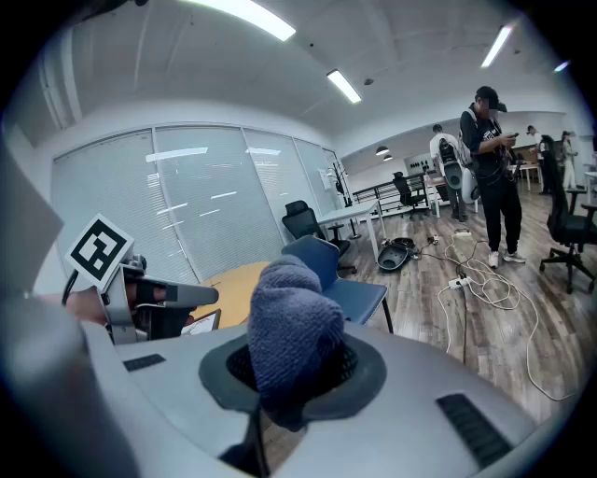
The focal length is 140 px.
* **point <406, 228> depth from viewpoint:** 96 in.
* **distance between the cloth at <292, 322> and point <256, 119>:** 102 in.
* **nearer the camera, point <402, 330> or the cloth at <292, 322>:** The cloth at <292, 322>.
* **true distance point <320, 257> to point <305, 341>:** 35 in.
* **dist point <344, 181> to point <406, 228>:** 81 in.
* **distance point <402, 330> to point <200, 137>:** 99 in.
